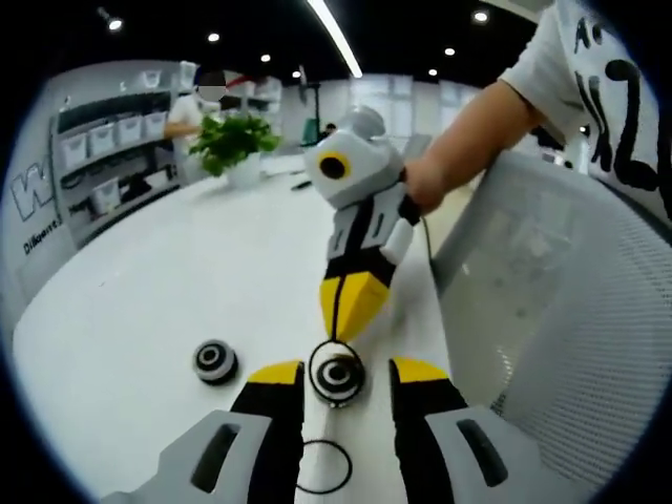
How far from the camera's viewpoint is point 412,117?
4216 mm

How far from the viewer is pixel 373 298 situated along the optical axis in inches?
5.77

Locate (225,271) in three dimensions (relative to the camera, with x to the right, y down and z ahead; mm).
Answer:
(-170, 20, 293)

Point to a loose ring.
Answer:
(322,465)

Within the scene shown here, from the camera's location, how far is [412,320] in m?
0.213

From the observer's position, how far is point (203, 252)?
34.3 centimetres

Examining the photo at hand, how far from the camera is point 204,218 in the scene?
0.499 meters

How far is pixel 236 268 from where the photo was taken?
0.300 metres

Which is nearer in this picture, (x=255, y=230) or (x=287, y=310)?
(x=287, y=310)

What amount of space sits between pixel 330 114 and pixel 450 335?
217.85 inches

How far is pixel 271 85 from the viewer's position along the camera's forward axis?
3.301m

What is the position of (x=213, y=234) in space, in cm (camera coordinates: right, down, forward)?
(-26.5, -4.8, 40.5)

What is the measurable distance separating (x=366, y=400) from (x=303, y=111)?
5525 mm

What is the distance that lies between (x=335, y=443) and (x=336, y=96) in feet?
18.875

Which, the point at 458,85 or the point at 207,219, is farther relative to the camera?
the point at 458,85

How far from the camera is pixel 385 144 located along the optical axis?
0.572 feet

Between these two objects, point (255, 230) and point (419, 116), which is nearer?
point (255, 230)

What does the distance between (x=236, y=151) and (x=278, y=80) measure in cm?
460.9
